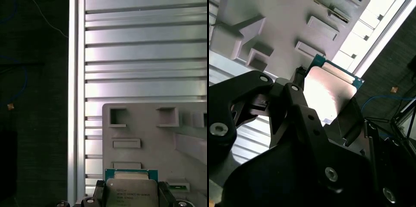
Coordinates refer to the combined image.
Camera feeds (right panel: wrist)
How far does the grey plastic fixture at [280, 25] lie from the point of view of this shot? A rough figure will do.

The camera is 30 cm from the grey plastic fixture at [280, 25].

7 cm: is the point at [316, 99] farther than that from the camera?

yes

Is the camera closer to the point at [388, 104] than to the point at [251, 165]?

no

What is the distance between the camera and the point at [239, 17]? A rough figure will do.

Around 29 cm.

What's the z-distance of the cpu at [328, 92] from the camera? A rough figure will do.

Estimated at 15 cm.

From the camera, how far is the point at [210, 78]? A rough figure will do.

Maybe 36 cm.

Between the point at [316, 83] and the point at [337, 158], which is at greater depth?

The farther one is the point at [316, 83].

